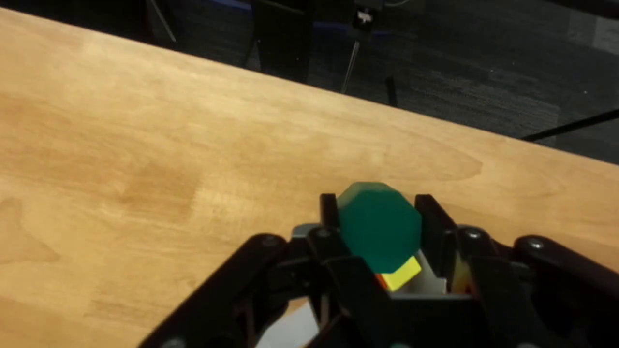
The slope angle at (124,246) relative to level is 0 deg.
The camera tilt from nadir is 12 deg.
